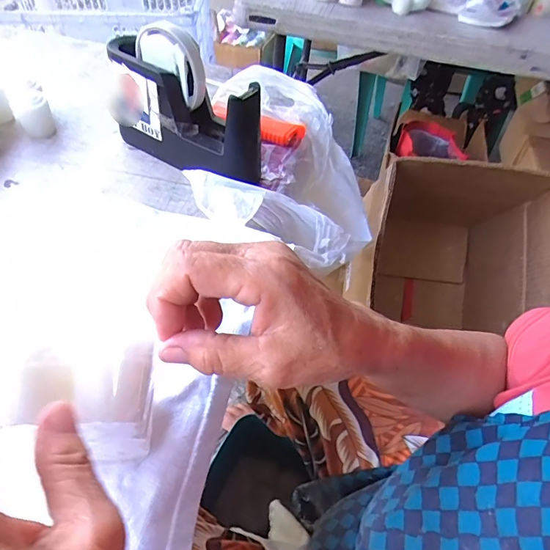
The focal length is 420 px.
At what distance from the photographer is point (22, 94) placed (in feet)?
1.64

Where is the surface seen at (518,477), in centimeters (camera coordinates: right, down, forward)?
(12.0, 10.0, 20.6)

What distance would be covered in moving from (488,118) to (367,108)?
0.77 metres

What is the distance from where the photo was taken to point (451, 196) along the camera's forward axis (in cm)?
69.7

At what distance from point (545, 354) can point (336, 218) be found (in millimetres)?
327

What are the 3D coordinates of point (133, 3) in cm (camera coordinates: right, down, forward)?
(-37.4, -71.7, 110.1)

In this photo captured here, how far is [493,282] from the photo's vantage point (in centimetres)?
76.2

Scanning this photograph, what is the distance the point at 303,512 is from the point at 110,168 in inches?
18.14

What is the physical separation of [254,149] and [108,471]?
32.6 cm

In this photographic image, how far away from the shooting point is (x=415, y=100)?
5.337ft

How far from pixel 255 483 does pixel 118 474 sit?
52.2 centimetres

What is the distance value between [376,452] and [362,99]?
194.7cm

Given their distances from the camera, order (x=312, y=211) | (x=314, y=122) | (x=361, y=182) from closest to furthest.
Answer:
(x=312, y=211)
(x=314, y=122)
(x=361, y=182)

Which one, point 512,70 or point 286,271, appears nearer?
point 286,271

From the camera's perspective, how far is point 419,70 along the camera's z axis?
1349 mm

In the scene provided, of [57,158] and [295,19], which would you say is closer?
[57,158]

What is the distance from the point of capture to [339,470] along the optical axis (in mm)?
455

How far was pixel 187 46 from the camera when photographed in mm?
405

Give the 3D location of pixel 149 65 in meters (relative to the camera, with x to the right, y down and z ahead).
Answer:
(-0.129, -0.215, 0.428)

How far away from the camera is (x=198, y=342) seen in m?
0.20

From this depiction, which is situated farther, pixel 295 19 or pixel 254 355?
pixel 295 19

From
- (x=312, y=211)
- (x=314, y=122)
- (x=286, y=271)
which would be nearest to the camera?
(x=286, y=271)

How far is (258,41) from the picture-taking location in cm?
193.2
